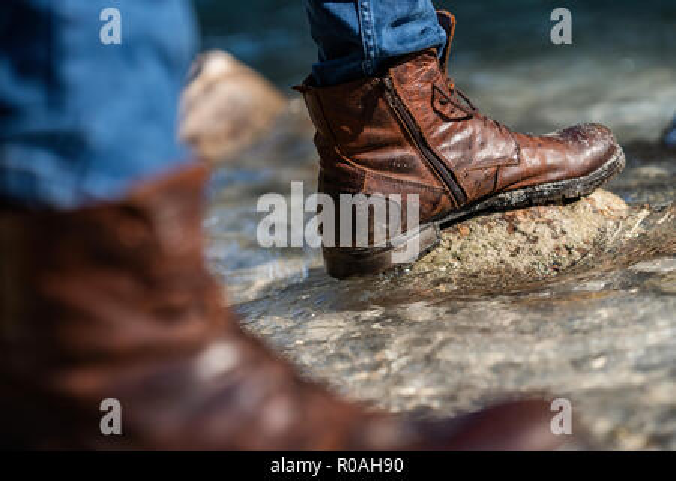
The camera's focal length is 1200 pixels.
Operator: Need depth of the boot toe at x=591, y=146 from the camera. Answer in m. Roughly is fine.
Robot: Close to 1.19 m.
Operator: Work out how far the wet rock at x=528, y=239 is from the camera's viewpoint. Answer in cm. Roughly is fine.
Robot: Looks like 115 cm.
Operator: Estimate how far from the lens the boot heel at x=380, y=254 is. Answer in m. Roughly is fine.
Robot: Roughly 1.12 m from the viewpoint.
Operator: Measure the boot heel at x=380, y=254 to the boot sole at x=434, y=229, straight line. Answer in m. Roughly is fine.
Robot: About 0.06 m.
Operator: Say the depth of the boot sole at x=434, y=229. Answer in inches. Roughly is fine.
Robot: Its depth is about 45 in.
